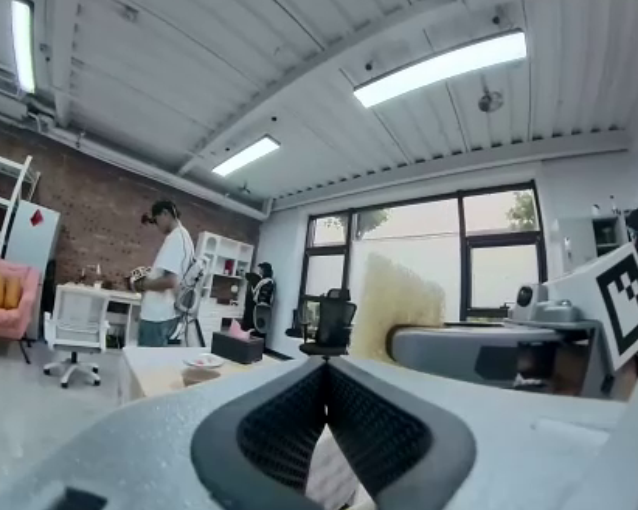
| nearer item, the surface at (461, 284) vs the surface at (374, 96) | the surface at (374, 96) |
| the surface at (530, 200) depth | 222 cm |
| the surface at (385, 163) z distance from camera | 301 cm |
| sensor-to-surface at (286, 55) distance | 154 cm |
| the surface at (458, 245) camera distance | 272 cm |
